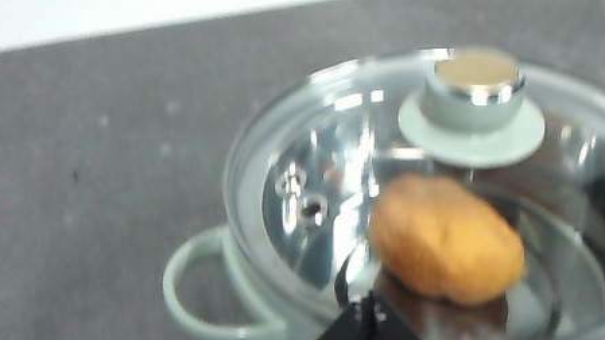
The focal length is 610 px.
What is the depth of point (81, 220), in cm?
49.1
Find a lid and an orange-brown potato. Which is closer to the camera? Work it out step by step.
Lid: pixel (596, 180), depth ≈ 37.1 cm
Orange-brown potato: pixel (437, 236), depth ≈ 33.3 cm
Depths: 33.3 < 37.1
Closer to the camera: orange-brown potato
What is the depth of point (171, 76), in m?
0.661
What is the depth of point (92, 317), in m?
0.418
